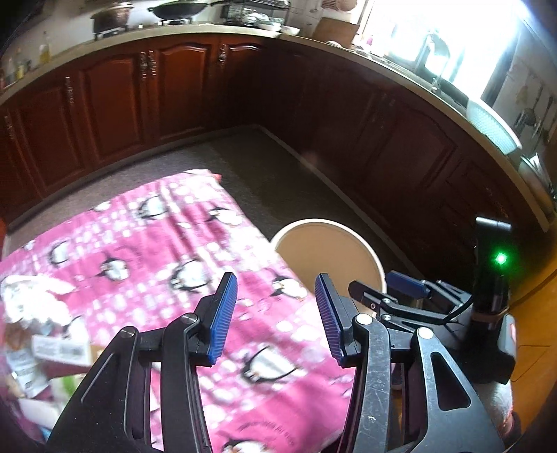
- Would you say the bin located at column 330, row 250 lies more than 22cm from where the camera is? Answer yes or no.
= Yes.
- depth of pixel column 218, row 396
Answer in cm. Leave out the unit.
= 17.2
- Which lies at the greater depth: pixel column 175, row 117 or the pink penguin tablecloth located at column 157, row 250?
= pixel column 175, row 117
- depth from camera for pixel column 304, row 398
Answer in cm. Leave out the unit.
= 16.4
